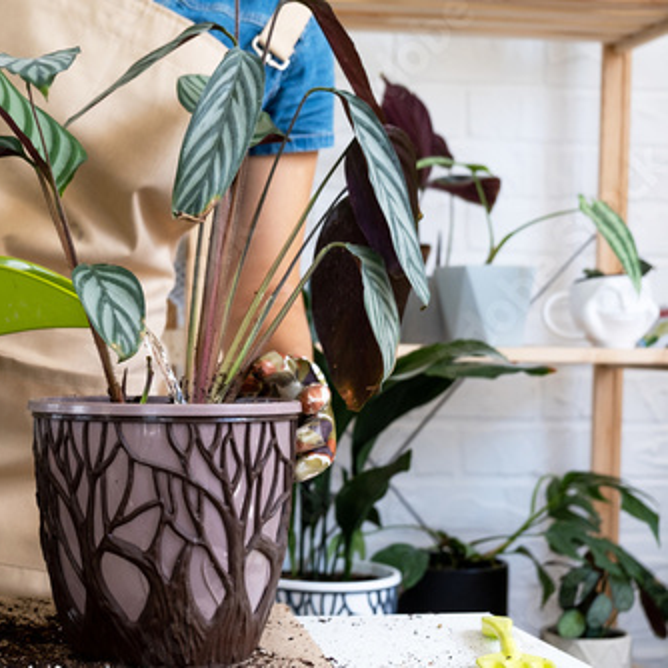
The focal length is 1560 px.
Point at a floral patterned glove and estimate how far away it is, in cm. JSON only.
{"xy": [311, 407], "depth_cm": 114.4}
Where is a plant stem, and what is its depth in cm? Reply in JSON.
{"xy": [71, 253], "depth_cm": 107.2}
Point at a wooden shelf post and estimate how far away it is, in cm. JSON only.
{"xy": [609, 265], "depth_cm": 213.7}
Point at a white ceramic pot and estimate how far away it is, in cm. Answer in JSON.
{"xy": [345, 593], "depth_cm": 175.0}
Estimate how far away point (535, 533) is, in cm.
221.3
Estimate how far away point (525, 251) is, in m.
2.186
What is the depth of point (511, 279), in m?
1.938
